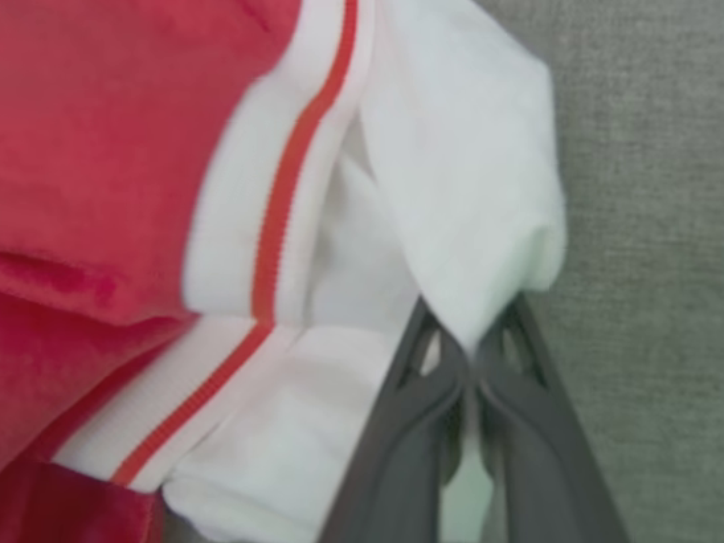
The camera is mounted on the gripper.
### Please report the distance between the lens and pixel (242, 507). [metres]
It's roughly 0.122 metres from the lens.

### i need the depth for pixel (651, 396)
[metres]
0.118 metres from the camera.

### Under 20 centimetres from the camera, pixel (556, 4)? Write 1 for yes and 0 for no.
1

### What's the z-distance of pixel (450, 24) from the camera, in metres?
Around 0.105 metres.

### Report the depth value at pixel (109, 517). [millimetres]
Roughly 137 millimetres.

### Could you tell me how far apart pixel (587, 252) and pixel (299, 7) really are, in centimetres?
My estimate is 7.4 centimetres.

